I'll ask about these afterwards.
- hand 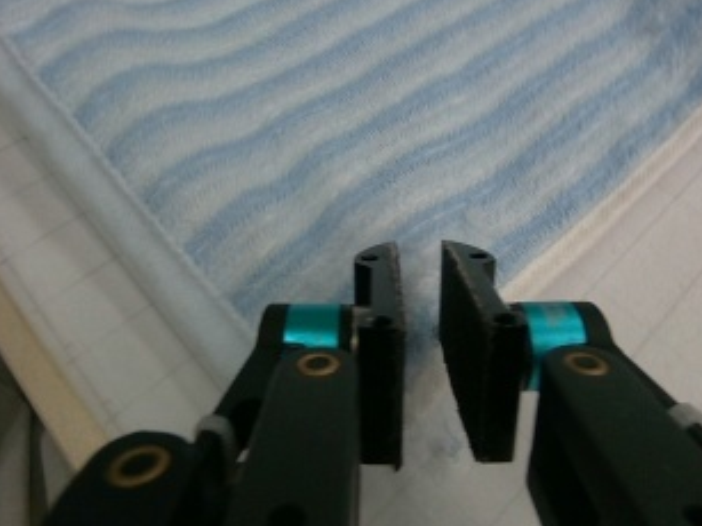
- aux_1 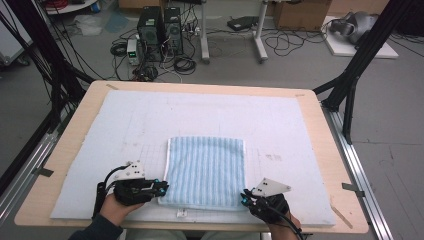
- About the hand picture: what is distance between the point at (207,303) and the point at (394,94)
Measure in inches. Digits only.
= 3.8
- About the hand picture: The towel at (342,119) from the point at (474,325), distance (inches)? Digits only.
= 4.2
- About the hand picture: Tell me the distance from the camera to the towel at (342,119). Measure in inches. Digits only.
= 6.6
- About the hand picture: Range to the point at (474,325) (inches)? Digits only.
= 3.1
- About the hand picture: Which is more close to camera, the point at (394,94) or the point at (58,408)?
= point at (58,408)
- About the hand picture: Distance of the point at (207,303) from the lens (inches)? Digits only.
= 5.3
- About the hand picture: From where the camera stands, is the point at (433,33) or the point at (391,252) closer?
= point at (391,252)
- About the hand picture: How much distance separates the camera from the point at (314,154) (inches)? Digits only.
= 6.3
